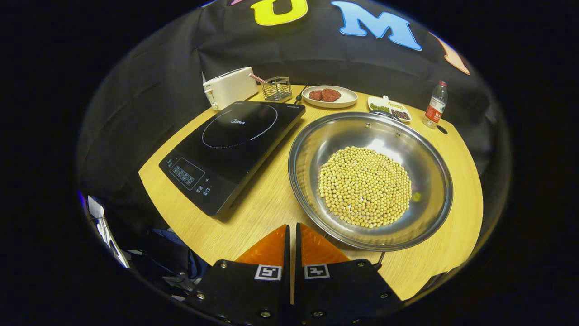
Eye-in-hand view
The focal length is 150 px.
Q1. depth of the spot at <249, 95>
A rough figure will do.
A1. 0.53 m, roughly.

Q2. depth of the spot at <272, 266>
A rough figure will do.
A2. 0.07 m, roughly.

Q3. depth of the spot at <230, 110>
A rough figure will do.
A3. 0.38 m, roughly.

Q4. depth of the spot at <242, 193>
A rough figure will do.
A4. 0.25 m, roughly.

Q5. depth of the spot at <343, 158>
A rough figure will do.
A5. 0.26 m, roughly.

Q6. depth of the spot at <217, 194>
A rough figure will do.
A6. 0.19 m, roughly.

